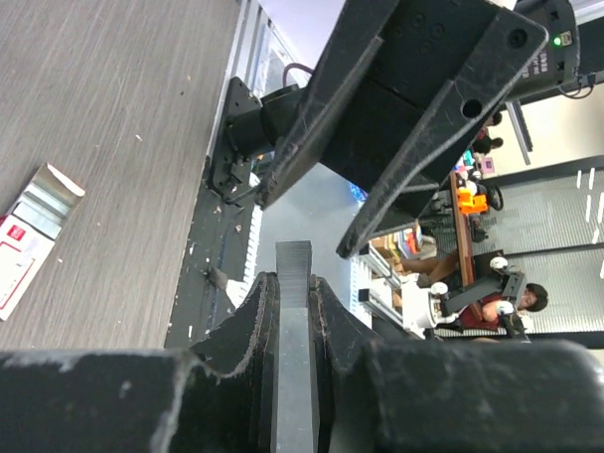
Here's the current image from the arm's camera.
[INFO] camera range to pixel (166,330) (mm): 405
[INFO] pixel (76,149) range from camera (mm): 353
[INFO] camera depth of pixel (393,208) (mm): 195
